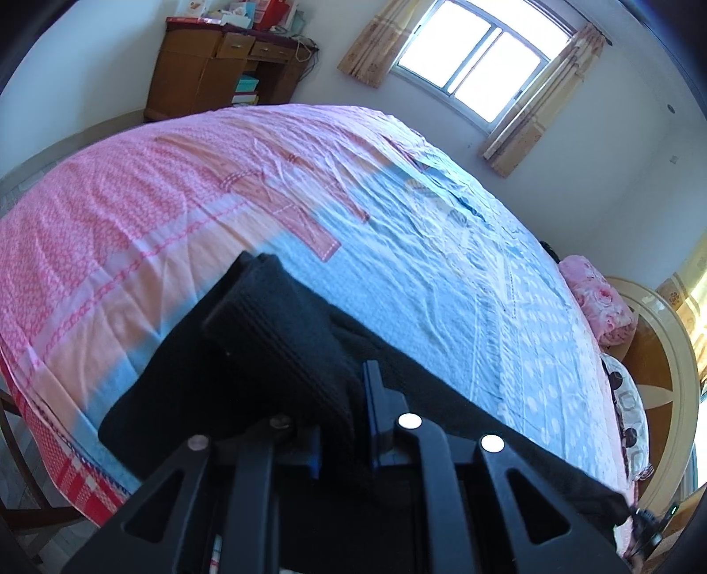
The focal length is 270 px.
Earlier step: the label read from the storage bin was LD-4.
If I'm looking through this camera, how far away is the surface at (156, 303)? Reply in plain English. It's about 13.8 centimeters away.
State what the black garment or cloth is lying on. The black cloth is lying on the bed.
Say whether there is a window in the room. Yes, there is.
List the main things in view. Bed, bedspread, black cloth, desk, window, curtains, pink pillow, headboard, gripper
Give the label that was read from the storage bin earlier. LD-4
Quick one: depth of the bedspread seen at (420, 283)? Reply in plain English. About 32.2 centimeters.
